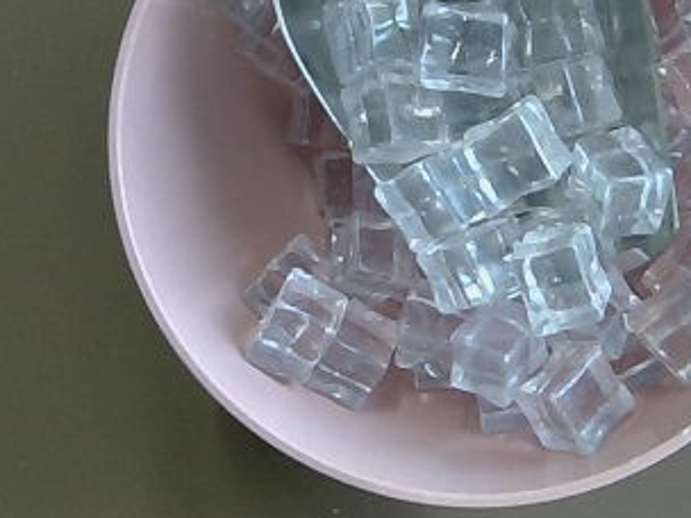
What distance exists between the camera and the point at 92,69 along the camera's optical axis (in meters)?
0.399

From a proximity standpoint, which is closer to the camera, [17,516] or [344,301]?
[344,301]

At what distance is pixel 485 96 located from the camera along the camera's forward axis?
0.288 meters

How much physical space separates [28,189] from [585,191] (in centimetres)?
21.8

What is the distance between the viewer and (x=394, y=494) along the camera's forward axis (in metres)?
0.281

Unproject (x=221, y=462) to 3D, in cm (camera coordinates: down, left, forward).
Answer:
(7.3, 4.4, 38.9)

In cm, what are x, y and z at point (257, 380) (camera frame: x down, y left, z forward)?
(3.5, 2.5, 30.9)

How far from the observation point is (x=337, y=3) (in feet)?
0.968

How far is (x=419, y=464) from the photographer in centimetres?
29.9

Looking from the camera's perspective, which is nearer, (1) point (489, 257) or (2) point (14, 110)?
(1) point (489, 257)

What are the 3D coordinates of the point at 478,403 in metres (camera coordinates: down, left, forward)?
(0.045, -0.041, 0.326)

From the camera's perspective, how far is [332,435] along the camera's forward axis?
11.86 inches

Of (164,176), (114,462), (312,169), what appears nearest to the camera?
(164,176)

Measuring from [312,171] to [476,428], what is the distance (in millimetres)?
107

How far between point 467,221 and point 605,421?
0.069 m

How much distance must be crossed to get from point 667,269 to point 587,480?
66mm

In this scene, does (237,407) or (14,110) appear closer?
(237,407)

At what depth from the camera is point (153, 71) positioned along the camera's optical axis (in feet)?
0.997

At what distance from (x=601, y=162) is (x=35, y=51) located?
0.227 metres

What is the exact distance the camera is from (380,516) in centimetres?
37.9

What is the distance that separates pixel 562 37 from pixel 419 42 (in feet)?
0.130

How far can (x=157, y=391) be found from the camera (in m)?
0.394

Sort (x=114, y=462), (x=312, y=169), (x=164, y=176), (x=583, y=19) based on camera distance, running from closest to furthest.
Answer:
(x=583, y=19), (x=164, y=176), (x=312, y=169), (x=114, y=462)
